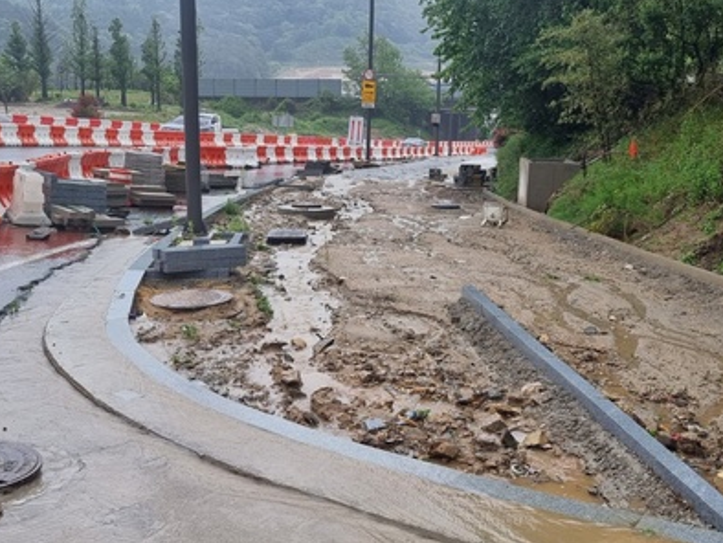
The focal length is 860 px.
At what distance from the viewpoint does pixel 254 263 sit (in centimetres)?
1253

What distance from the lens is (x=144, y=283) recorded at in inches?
417

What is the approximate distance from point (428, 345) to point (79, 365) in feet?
10.6

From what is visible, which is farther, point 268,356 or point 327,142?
point 327,142

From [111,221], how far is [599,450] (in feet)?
35.1

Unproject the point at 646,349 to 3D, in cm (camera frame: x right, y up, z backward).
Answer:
(292, -80, -854)

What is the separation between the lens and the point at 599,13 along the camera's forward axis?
20.5 metres

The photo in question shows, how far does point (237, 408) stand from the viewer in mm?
6158

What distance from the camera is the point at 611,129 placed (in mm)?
21266

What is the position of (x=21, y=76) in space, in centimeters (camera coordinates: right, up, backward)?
(-2873, 1654, -7566)

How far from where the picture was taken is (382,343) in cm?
846

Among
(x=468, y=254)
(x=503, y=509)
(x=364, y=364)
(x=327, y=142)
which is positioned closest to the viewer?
(x=503, y=509)

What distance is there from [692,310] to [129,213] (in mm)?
11084

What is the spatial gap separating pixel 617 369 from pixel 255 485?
4.10m

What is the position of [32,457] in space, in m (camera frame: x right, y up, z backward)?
(-1.92, -1.10, -5.17)

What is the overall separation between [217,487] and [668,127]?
16.9 metres

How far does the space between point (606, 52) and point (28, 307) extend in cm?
1453

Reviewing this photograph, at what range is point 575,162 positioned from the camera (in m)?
21.7

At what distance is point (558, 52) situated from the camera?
65.1 feet

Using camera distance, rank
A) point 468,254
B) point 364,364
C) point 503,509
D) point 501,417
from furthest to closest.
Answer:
point 468,254 → point 364,364 → point 501,417 → point 503,509

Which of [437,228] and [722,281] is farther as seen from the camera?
[437,228]

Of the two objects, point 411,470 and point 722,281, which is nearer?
point 411,470

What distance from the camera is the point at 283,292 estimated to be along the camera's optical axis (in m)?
10.8
